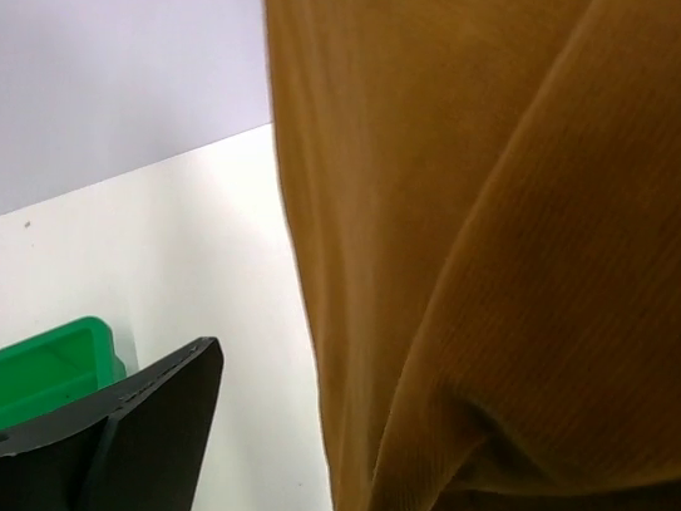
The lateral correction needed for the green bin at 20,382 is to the left.
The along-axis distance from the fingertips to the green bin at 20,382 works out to 4.5 in.
